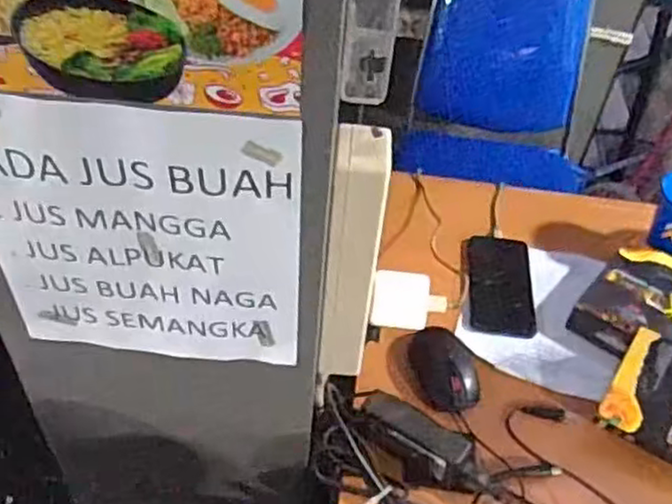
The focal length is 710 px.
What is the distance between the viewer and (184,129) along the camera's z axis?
1.292 ft

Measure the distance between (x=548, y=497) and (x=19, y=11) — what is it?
1.953 feet

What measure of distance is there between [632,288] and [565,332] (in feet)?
0.31

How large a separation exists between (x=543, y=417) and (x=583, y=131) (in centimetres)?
137.0

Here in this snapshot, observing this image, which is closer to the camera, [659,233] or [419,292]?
[419,292]

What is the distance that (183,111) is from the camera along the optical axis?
1.264ft

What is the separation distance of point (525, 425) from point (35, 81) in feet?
1.85

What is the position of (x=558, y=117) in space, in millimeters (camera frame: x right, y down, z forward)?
(521, -314, 1684)

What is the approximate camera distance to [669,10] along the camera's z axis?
6.263 feet

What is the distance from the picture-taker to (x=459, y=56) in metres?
1.68

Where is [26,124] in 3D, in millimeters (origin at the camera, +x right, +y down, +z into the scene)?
(-178, -73, 402)

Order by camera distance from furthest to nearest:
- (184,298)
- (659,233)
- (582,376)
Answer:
(659,233)
(582,376)
(184,298)

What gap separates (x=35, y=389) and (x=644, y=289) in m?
0.66

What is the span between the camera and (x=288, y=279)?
0.47m

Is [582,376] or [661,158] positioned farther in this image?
[661,158]

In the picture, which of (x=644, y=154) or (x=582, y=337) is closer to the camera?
(x=582, y=337)

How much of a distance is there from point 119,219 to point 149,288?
0.222 ft

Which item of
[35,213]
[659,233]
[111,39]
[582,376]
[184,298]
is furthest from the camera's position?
[659,233]

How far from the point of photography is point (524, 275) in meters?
0.88

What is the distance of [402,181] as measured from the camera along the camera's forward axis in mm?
1024

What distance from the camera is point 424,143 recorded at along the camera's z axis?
5.714ft

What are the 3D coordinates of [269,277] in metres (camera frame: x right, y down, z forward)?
(-0.046, 0.018, 0.477)

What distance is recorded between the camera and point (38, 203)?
1.451 feet
